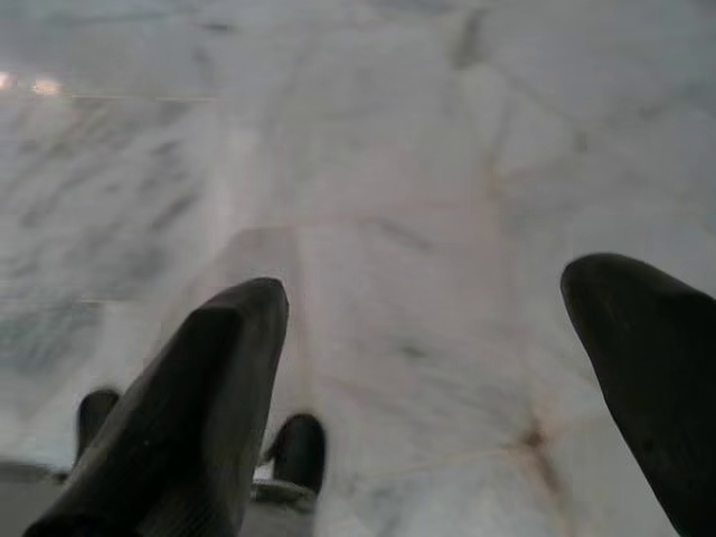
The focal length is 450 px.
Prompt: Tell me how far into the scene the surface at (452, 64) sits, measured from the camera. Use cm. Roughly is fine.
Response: 82 cm.

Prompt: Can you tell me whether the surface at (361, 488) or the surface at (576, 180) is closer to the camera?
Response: The surface at (361, 488).

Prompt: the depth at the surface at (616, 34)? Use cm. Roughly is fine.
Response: 83 cm.

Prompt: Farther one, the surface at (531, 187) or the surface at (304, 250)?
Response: The surface at (531, 187).

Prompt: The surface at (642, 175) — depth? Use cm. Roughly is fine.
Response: 82 cm.

